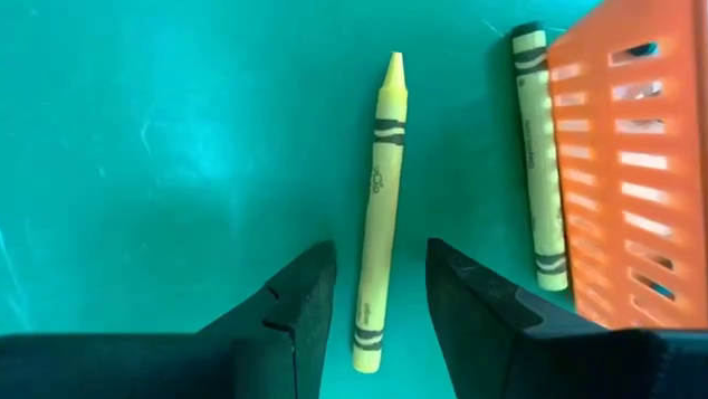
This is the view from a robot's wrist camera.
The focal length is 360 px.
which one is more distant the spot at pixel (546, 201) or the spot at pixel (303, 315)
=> The spot at pixel (546, 201)
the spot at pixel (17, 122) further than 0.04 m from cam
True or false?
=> True
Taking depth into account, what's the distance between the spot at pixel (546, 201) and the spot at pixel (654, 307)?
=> 0.04 m
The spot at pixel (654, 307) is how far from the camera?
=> 0.08 m
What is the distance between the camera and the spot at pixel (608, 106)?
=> 0.08 m
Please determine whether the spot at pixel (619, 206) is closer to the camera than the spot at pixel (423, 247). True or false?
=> True
